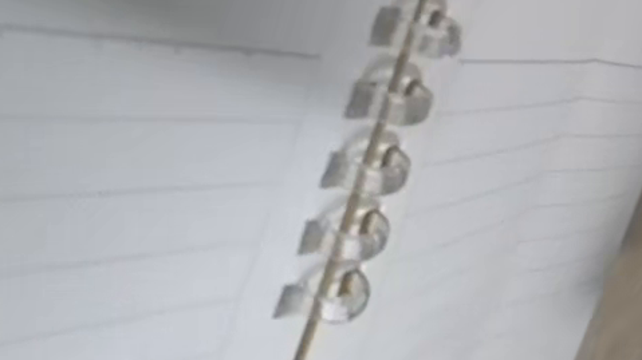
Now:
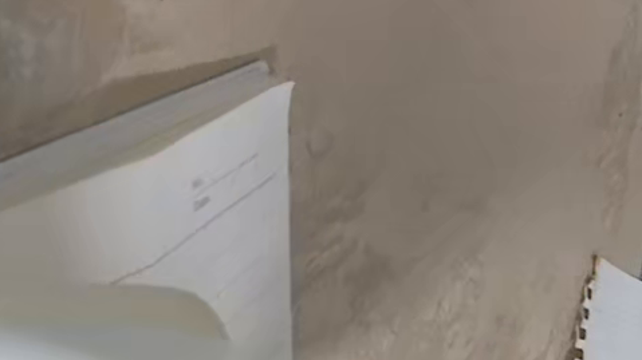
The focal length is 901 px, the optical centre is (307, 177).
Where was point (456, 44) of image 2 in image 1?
out of view
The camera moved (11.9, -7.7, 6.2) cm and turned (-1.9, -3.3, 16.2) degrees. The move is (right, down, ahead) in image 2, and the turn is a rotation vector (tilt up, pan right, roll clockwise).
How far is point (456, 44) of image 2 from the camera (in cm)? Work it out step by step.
Same point in image 1: out of view, so can't triangulate
Estimated depth ≈ 26.6 cm
